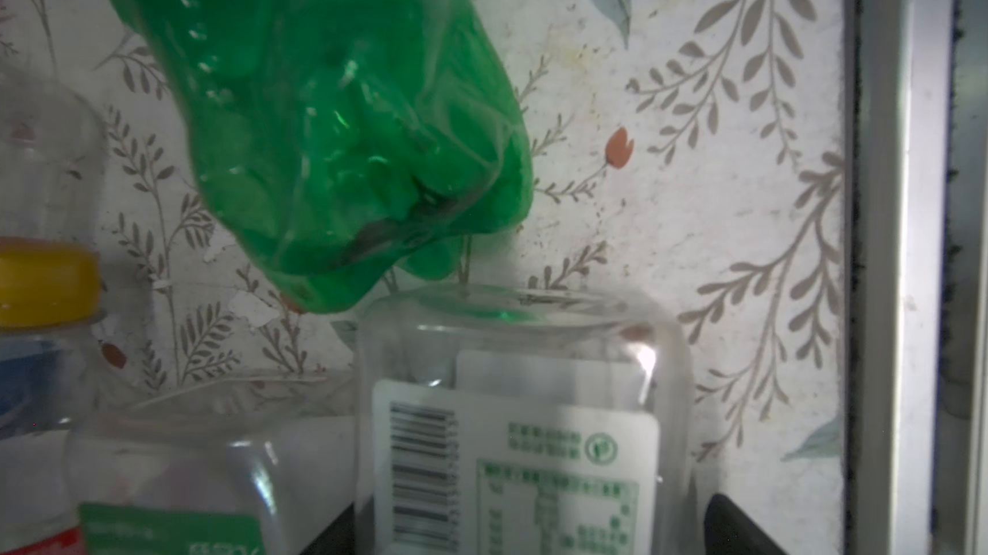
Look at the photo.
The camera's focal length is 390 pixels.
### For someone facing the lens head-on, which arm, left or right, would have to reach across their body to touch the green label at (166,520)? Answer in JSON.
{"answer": "left"}

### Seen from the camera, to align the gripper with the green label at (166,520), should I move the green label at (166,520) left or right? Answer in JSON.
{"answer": "right"}

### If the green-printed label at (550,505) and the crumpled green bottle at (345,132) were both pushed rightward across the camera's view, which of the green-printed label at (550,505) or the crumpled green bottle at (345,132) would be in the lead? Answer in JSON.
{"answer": "the green-printed label"}

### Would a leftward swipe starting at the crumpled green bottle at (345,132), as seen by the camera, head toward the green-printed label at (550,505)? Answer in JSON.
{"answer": "no"}

